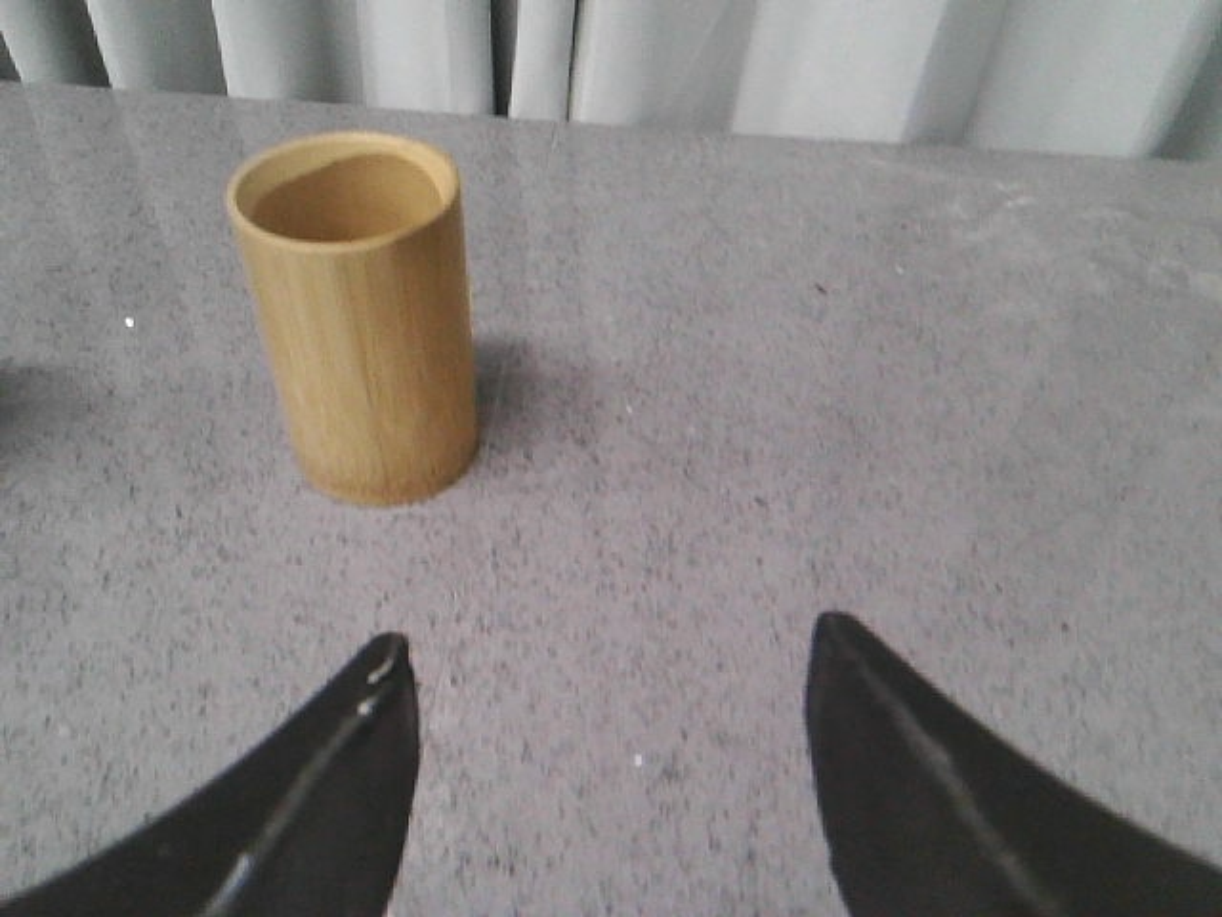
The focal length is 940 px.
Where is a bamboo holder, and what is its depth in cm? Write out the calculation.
Position in the image: (346, 220)
Endpoints: (338, 135), (369, 502)
Apparent size = √((369 - 338)² + (502 - 135)²) = 368 px
True size ≈ 14.4 cm
Depth = focal length · true size / apparent size = 940 · 14.4 / 368 = 36.8 cm
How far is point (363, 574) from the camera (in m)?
0.37
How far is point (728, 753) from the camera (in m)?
0.32
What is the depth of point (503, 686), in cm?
33.5
